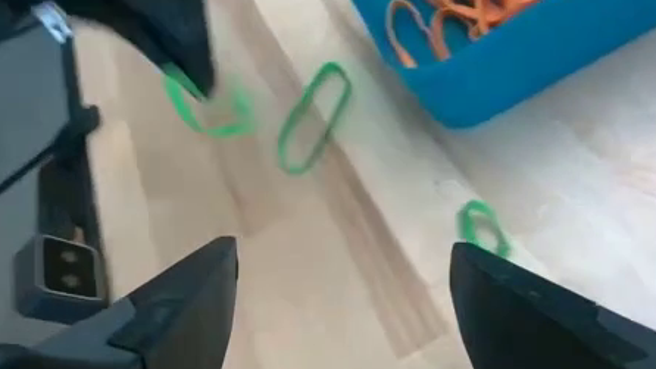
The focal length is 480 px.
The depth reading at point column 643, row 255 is 19 cm.
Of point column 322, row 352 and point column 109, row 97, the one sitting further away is point column 109, row 97.
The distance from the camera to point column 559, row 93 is 23 cm.
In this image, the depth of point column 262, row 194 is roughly 29 cm.
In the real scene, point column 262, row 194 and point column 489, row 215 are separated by 13 cm, point to point.
